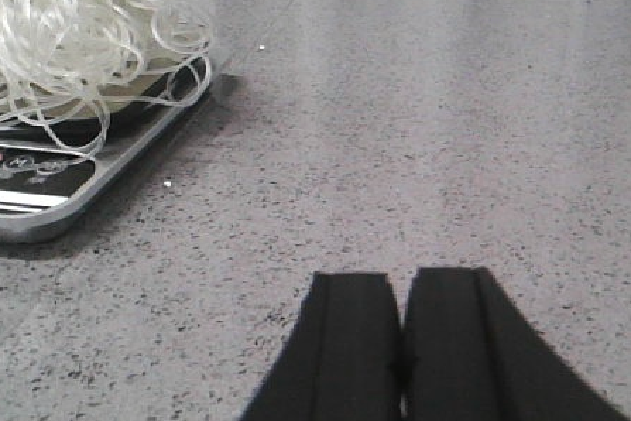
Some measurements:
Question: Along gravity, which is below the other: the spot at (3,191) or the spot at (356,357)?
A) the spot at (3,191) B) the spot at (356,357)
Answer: A)

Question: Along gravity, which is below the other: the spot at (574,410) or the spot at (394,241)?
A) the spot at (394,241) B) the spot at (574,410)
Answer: A)

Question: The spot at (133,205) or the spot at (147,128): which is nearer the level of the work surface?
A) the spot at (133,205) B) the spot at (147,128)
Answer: A)

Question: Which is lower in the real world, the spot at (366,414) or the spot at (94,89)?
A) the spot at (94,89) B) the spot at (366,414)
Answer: A)

